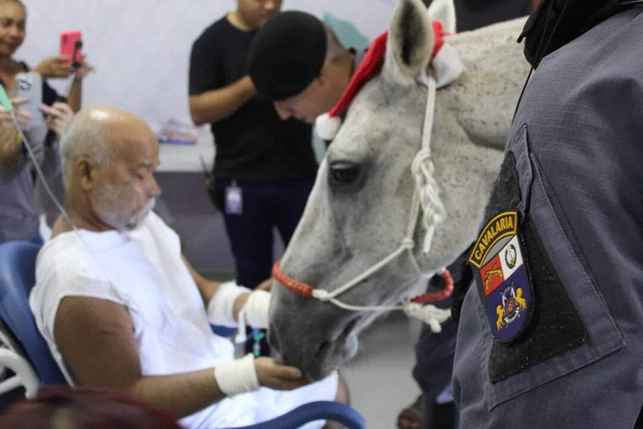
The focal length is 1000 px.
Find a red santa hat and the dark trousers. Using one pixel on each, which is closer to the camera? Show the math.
Red santa hat: pixel (372, 67), depth ≈ 207.3 cm
Dark trousers: pixel (259, 231), depth ≈ 328.3 cm
Comparison: 207.3 < 328.3
Answer: red santa hat
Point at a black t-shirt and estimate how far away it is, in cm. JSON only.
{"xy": [252, 121], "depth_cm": 320.0}
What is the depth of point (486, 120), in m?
2.00
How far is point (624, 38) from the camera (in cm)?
147.1
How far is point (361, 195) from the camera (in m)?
2.09
